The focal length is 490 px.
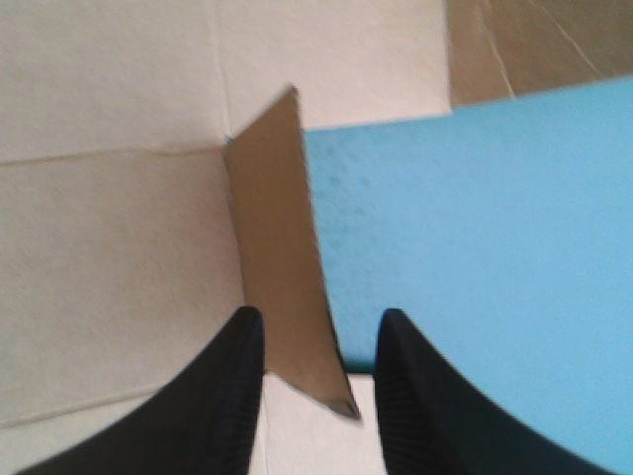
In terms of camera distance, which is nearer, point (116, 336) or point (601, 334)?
point (116, 336)

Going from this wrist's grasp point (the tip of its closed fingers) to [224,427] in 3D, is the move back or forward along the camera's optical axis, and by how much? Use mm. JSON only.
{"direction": "back", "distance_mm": 46}

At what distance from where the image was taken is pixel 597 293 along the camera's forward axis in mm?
265

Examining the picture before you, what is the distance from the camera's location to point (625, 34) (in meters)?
0.256

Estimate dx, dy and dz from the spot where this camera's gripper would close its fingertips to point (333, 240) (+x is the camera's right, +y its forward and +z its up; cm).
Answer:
(0.7, 9.9, 2.0)

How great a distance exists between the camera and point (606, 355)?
27.1 cm

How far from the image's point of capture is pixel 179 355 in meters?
0.207

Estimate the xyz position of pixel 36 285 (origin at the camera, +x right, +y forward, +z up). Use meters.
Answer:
(-0.107, 0.189, -0.027)

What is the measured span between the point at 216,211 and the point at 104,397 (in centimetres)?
8.8

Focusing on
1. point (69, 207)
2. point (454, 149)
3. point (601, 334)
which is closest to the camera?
point (69, 207)

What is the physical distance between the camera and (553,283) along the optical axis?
25.7 cm

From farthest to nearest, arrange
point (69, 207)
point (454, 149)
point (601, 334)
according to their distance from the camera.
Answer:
1. point (601, 334)
2. point (454, 149)
3. point (69, 207)

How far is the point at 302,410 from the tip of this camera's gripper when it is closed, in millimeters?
118

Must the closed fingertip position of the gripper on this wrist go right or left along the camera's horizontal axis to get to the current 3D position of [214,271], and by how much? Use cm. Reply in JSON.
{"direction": "left", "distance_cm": 4.4}

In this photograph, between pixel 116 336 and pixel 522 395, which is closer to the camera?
pixel 116 336

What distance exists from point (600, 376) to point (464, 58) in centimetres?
18.9

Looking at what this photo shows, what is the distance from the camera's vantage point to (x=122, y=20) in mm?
188

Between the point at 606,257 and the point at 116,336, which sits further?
the point at 606,257

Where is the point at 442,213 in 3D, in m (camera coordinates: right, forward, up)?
(0.061, 0.235, 0.001)

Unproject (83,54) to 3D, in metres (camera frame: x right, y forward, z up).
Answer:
(-0.087, 0.186, 0.060)

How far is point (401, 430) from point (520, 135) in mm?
189

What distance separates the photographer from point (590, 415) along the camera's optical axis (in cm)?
27.2

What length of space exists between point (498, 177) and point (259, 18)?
0.445 ft

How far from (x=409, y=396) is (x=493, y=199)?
175 millimetres

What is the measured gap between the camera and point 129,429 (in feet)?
0.227

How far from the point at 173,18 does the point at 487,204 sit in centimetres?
16.5

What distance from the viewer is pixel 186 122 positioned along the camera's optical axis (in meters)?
0.198
